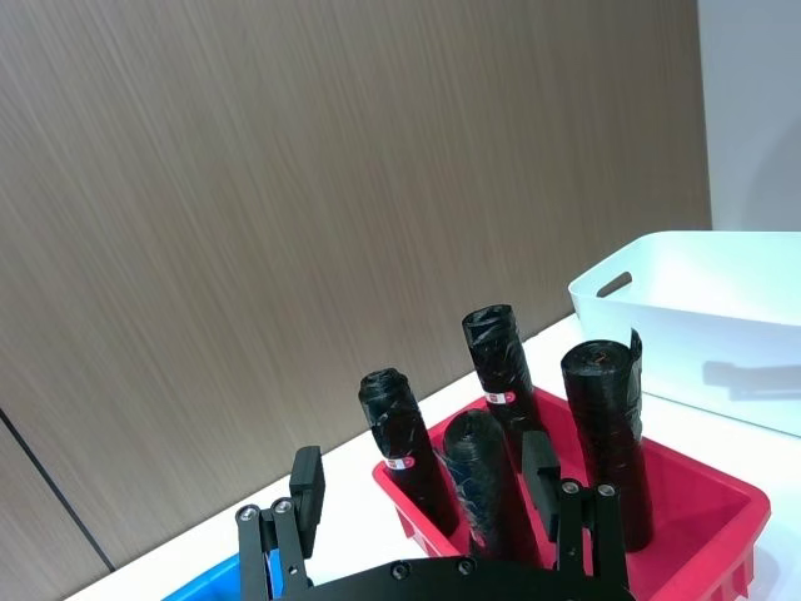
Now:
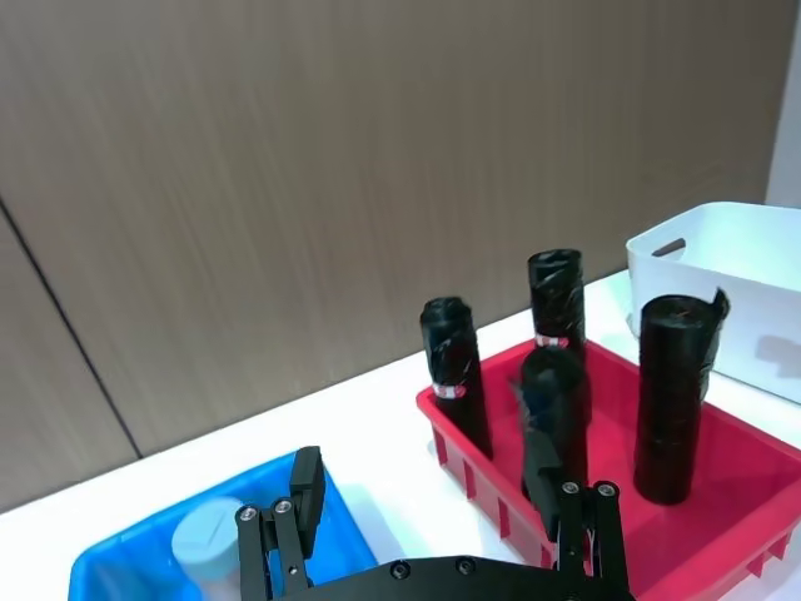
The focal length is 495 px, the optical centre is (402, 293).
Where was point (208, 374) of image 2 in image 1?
[174, 474]
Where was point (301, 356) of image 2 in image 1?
[267, 441]
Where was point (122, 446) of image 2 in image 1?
[92, 562]
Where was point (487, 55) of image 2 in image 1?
[408, 130]
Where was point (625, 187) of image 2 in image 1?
[568, 229]
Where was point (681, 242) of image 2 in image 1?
[627, 276]
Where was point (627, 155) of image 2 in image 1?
[564, 200]
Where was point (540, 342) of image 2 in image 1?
[488, 399]
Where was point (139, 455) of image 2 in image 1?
[111, 568]
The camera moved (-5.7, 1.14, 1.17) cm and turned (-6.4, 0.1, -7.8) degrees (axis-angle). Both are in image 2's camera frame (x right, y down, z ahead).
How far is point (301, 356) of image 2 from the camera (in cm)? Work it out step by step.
In image 1: (267, 441)
Lens distortion: small
Without the rotation = (267, 441) rotated by (6.4, -0.1, 7.8) degrees = (255, 364)
Parallax in x = 255 - 301 = -46 px
Pixels from centre = 255 - 402 = -147 px
Depth = (focal length * move right - pixels from centre * move ahead) / parallax = (495 * (-5.7) - (-147) * 1.17) / (-46) = (-2821.5 - (-171.99)) / (-46) = -2649.51 / (-46) = 57.6 cm
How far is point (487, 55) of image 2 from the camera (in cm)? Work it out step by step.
In image 1: (408, 130)
Lens distortion: small
Without the rotation = (408, 130) rotated by (6.4, -0.1, 7.8) degrees = (434, 69)
Parallax in x = 434 - 487 = -53 px
Pixels from centre = 434 - 402 = 32 px
Depth = (focal length * move right - pixels from centre * move ahead) / parallax = (495 * (-5.7) - 32 * 1.17) / (-53) = (-2821.5 - 37.44) / (-53) = -2858.94 / (-53) = 53.9 cm
